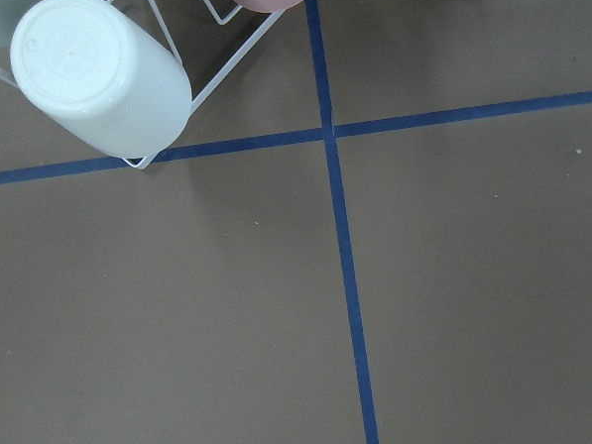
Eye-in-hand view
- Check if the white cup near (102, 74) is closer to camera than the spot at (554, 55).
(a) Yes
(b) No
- a
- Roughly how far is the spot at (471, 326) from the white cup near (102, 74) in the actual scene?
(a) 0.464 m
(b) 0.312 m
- b
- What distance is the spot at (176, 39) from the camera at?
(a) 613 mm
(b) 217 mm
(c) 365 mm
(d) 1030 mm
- c
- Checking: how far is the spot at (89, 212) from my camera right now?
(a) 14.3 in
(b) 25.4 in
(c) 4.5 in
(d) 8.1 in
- a
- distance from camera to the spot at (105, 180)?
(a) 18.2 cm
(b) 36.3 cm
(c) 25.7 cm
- b
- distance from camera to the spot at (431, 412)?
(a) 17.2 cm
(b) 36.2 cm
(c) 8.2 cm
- b
